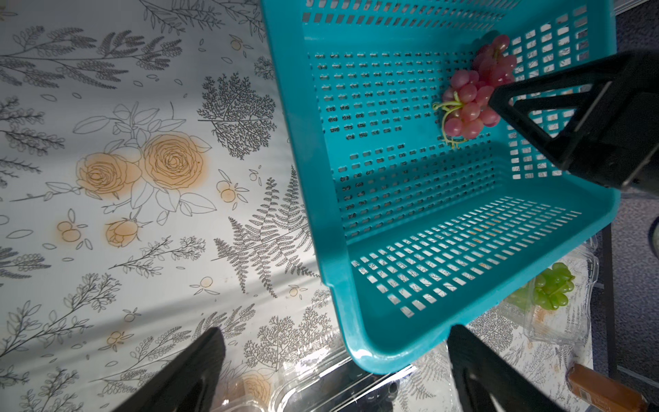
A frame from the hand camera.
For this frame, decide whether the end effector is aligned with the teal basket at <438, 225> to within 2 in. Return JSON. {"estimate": false}
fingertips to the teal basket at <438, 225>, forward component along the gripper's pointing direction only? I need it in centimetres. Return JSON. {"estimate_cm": 15.3}
